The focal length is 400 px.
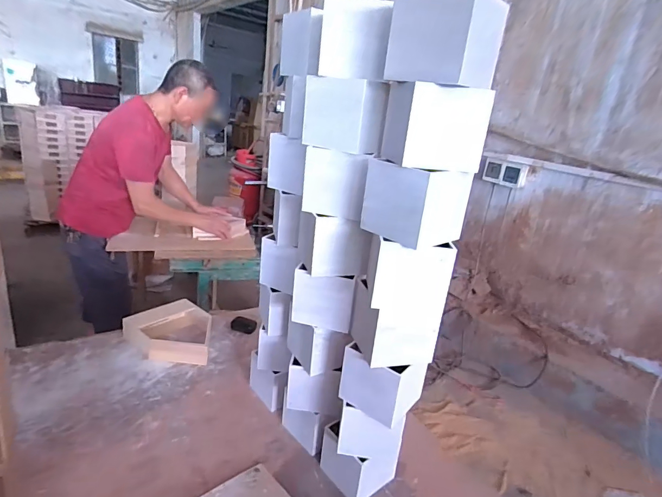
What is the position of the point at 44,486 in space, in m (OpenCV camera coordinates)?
(-0.505, 0.420, 0.705)

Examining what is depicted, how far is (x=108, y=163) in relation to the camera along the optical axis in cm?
159.1

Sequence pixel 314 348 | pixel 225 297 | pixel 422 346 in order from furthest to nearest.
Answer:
pixel 225 297 > pixel 314 348 > pixel 422 346

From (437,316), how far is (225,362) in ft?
2.31

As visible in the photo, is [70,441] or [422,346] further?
[70,441]

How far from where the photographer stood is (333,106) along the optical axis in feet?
2.06

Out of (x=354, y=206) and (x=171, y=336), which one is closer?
(x=354, y=206)

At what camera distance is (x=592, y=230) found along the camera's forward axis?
2462mm

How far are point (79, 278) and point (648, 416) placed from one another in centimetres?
251.3

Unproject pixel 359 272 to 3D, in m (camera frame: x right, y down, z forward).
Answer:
(0.051, 0.043, 0.713)

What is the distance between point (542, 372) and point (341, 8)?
2.19m

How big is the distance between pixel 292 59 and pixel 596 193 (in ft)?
7.94

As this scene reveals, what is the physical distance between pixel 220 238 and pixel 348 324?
1249 mm

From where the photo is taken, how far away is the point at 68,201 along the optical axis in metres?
1.58

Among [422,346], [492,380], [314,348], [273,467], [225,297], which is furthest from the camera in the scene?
[225,297]

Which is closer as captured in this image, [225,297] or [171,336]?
[171,336]

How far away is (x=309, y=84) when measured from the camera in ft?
2.11

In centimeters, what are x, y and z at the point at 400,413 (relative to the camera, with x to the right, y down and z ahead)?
(11.7, 27.9, 67.6)

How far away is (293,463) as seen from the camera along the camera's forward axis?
843 millimetres

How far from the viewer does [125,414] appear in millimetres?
900

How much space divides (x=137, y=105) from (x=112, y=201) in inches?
15.25

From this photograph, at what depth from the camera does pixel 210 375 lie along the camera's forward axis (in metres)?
1.04

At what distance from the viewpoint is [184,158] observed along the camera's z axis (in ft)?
7.26
